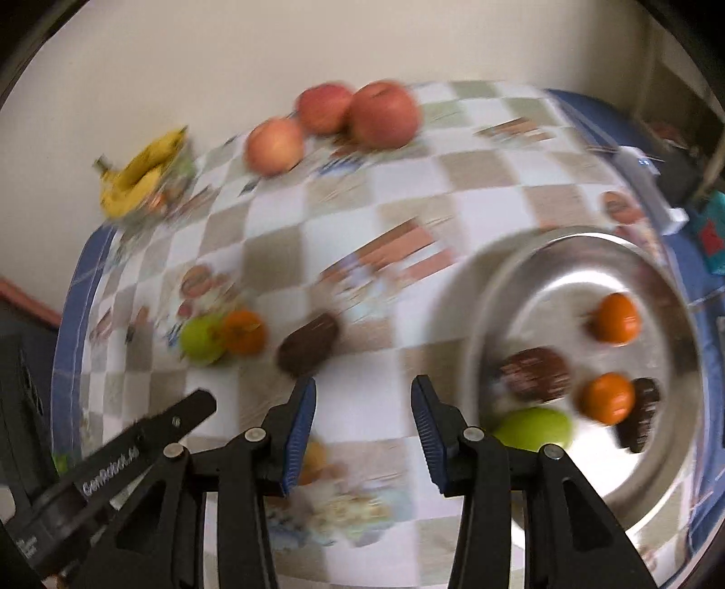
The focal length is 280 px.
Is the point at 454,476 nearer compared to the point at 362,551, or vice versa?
the point at 454,476

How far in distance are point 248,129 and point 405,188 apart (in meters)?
0.314

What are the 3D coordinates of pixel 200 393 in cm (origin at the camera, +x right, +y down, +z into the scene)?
(-10.1, 5.1, 14.8)

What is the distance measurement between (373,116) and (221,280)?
0.704 feet

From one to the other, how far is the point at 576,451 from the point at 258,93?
54.0 cm

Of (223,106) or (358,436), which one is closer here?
(358,436)

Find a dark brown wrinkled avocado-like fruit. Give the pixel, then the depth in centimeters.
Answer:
[536, 373], 13.7 centimeters

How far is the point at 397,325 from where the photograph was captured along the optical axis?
192 millimetres

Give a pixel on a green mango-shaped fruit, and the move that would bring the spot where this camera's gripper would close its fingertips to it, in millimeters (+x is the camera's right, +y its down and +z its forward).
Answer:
(535, 428), offset (94, 28, -9)

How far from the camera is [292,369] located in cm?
17.2

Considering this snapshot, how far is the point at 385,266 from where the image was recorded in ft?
0.676

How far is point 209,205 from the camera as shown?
296 millimetres

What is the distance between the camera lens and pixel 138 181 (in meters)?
0.295

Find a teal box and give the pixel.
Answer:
(713, 236)

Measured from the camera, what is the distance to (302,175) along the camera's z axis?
269 millimetres

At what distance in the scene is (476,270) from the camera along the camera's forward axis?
0.189m

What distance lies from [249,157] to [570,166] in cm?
33.8

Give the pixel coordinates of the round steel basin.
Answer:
(670,298)

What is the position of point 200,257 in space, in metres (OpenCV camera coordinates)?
(-0.175, -0.059, 0.263)

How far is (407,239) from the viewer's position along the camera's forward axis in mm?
207
